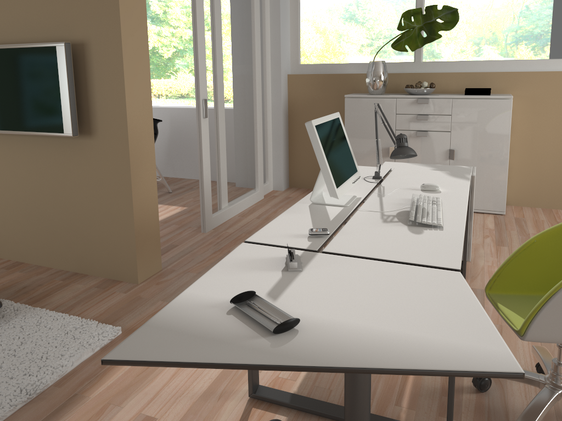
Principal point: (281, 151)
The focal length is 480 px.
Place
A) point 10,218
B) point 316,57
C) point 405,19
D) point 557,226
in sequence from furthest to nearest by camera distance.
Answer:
point 316,57, point 405,19, point 10,218, point 557,226

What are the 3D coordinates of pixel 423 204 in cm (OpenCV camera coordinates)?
(68, 25, 229)

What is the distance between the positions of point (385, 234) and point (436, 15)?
3.23 meters

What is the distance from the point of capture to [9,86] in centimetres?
311

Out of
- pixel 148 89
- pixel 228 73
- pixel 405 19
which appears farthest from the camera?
pixel 405 19

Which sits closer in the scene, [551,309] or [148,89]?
[551,309]

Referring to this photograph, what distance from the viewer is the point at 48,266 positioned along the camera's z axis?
3.42m

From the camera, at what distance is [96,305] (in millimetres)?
2848

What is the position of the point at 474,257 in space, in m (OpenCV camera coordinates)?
(1.39, 0.77, 3.48)

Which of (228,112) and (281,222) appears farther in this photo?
(228,112)

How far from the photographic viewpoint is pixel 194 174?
611cm

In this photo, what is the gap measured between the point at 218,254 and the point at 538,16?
3626 millimetres

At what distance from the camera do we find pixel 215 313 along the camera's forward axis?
134 cm

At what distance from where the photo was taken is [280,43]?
204 inches

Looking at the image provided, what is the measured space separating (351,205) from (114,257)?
170 centimetres

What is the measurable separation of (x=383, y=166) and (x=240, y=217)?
64.7 inches

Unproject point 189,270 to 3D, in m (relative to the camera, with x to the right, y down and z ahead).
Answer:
(-0.63, 0.83, 3.33)

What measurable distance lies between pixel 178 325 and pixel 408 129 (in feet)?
12.3

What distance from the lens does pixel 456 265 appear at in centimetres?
164

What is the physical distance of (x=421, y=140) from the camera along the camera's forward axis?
4614mm

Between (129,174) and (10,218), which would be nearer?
(129,174)

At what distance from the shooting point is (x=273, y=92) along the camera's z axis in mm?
5316

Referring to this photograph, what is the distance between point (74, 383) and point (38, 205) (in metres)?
1.59
